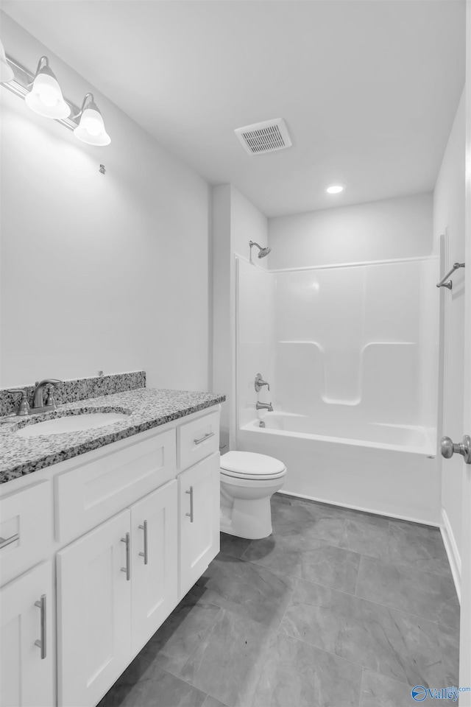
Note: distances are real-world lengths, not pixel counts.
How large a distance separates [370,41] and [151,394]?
184cm

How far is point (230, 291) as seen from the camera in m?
2.74

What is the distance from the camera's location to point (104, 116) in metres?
1.76

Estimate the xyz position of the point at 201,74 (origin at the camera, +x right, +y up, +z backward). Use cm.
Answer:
(-16, 131, -163)

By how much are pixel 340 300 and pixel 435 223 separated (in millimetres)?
968

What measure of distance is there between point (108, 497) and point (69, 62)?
1.83 metres

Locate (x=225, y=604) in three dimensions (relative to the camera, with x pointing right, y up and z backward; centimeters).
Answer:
(-5, -114, -158)

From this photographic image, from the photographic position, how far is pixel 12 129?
1.31 m

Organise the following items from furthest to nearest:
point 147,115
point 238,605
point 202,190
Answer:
point 202,190 > point 147,115 > point 238,605

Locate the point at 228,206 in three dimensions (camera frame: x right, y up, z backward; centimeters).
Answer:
(-6, 116, -273)

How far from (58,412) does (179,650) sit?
104 centimetres

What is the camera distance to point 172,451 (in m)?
1.36

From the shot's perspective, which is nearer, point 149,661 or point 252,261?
point 149,661

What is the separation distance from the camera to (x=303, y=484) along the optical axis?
8.62 feet

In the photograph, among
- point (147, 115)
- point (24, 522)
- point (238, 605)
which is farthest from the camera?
point (147, 115)

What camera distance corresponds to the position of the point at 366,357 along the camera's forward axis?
323 centimetres

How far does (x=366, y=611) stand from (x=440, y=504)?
41.1 inches

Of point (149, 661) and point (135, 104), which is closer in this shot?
point (149, 661)

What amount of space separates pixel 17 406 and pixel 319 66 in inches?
76.9

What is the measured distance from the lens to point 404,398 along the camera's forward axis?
3066mm

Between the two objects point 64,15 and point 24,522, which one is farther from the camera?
point 64,15

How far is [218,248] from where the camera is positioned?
9.03 ft

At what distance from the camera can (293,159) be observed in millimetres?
2375
